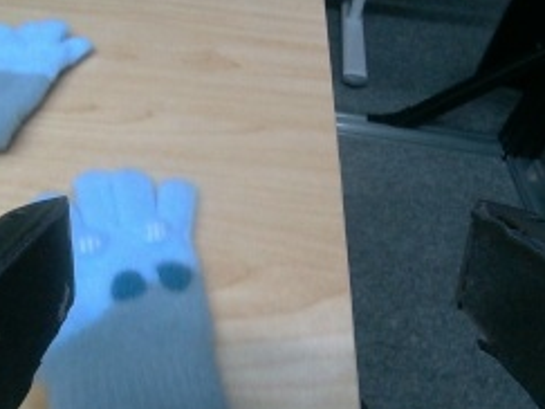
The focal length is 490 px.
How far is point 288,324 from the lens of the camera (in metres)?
0.20

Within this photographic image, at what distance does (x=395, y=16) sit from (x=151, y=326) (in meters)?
1.84

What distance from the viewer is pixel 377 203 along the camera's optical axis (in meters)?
1.13

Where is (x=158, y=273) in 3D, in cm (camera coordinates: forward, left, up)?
(18.8, 4.5, -2.7)

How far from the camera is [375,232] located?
1.07 meters

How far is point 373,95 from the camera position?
55.90 inches

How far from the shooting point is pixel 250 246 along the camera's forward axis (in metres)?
0.22

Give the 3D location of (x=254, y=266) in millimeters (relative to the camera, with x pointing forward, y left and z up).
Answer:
(215, 8, -27)

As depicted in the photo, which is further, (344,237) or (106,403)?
(344,237)

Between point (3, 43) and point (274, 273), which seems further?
point (3, 43)

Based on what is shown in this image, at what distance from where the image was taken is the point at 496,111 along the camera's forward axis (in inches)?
56.65

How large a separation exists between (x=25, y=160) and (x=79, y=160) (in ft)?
0.09

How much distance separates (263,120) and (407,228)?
33.77 inches

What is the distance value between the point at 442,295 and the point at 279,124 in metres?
0.80

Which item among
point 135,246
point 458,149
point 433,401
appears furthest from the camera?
point 458,149

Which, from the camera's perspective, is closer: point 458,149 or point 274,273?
point 274,273

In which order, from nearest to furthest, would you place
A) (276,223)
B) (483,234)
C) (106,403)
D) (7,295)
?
1. (7,295)
2. (483,234)
3. (106,403)
4. (276,223)

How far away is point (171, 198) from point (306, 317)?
0.264 ft

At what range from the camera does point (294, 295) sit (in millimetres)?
209

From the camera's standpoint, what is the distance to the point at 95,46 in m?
0.32

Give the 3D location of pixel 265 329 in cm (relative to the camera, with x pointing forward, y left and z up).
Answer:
(19.6, 0.3, -5.0)

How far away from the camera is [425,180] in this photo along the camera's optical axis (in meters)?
1.21

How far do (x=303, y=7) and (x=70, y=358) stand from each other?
32.6cm
